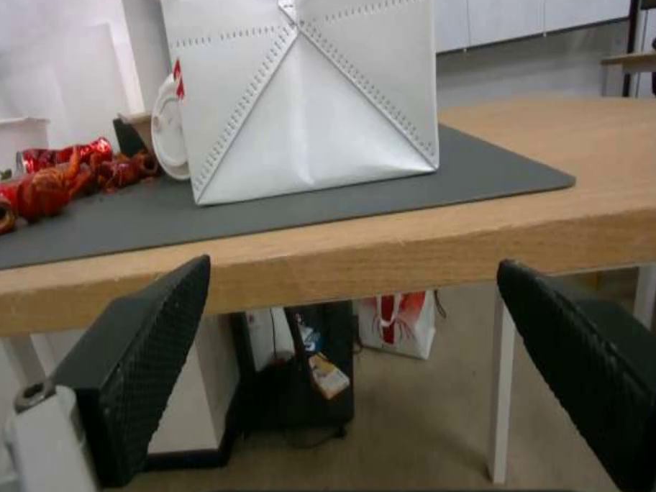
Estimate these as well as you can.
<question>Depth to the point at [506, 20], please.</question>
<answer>231.7 cm.</answer>
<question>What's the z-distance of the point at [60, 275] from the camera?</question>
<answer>20.3 cm.</answer>
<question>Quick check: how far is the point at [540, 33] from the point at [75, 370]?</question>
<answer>289.6 cm.</answer>
